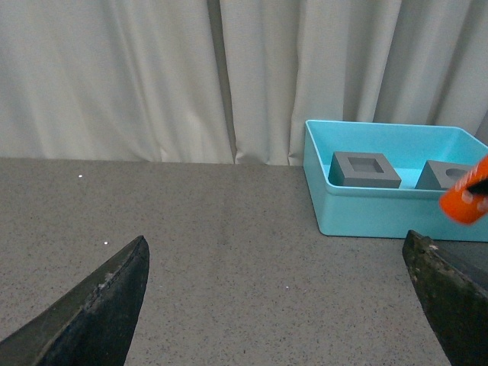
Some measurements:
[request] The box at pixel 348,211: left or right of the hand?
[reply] right
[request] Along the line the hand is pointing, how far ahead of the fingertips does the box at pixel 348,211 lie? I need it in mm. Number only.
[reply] 295
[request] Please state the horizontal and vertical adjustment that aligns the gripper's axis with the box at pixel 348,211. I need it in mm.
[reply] 146 to the right / 190 down
